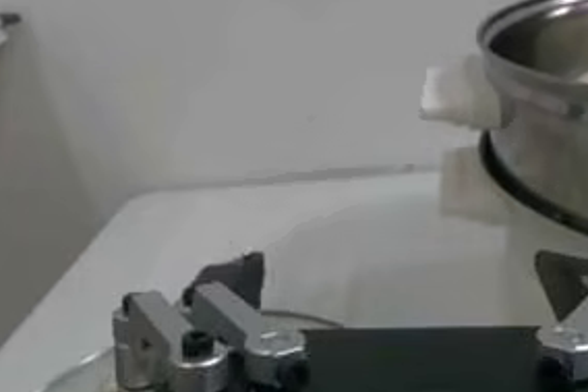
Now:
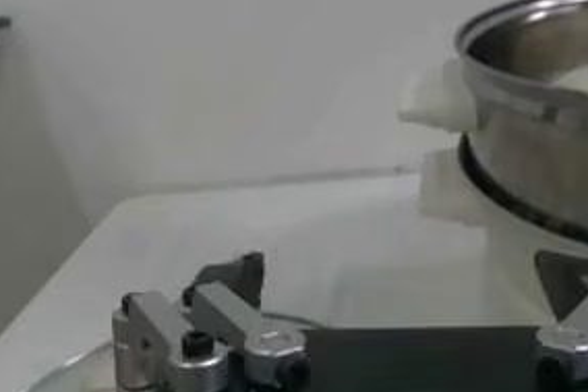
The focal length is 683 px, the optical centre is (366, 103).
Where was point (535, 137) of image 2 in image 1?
[560, 135]
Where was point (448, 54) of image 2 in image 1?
[469, 50]
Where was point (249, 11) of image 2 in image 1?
[261, 7]
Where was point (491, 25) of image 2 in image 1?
[513, 21]
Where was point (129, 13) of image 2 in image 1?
[140, 9]
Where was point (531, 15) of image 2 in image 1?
[553, 11]
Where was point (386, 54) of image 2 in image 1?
[399, 51]
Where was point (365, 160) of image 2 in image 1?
[377, 158]
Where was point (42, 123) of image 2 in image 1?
[52, 120]
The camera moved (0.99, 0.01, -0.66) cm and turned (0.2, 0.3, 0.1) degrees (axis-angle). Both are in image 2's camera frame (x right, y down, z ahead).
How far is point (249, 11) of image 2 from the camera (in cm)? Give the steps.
Same point in image 1: (261, 7)
Lens distortion: small
With the camera's turn undone = (261, 7) rotated by (-0.2, -0.3, -0.1) degrees = (257, 10)
Parallax in x = 257 − 249 = 8 px, too small to triangulate
Depth by eye ≈ 72.8 cm
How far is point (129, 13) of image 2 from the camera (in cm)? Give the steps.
Same point in image 1: (140, 9)
Lens distortion: small
With the camera's turn undone = (140, 9) rotated by (-0.2, -0.3, -0.1) degrees = (136, 12)
Parallax in x = 136 − 129 = 7 px, too small to triangulate
Depth by eye ≈ 73.9 cm
